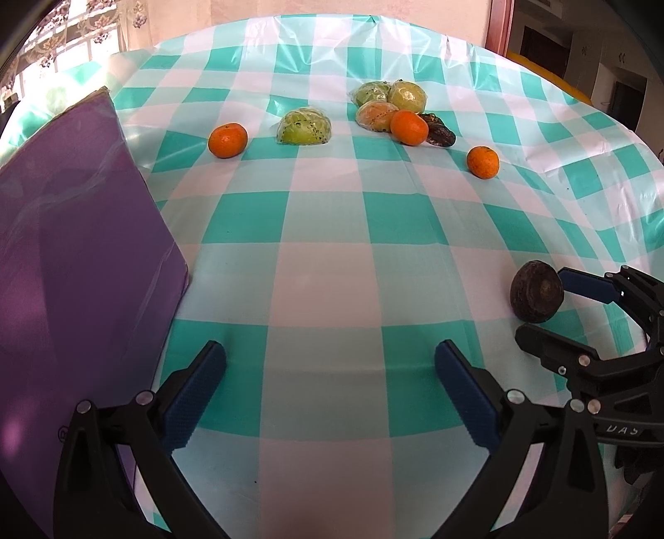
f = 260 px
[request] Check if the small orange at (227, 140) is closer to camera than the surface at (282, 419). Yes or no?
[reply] no
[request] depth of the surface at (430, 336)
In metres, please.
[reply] Its depth is about 0.122 m.
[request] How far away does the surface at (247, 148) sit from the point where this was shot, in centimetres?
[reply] About 24.0 cm.
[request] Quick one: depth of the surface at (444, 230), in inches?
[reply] Maybe 6.7 in.
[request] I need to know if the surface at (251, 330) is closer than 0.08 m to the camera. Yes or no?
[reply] no
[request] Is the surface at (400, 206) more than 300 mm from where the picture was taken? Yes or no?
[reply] no
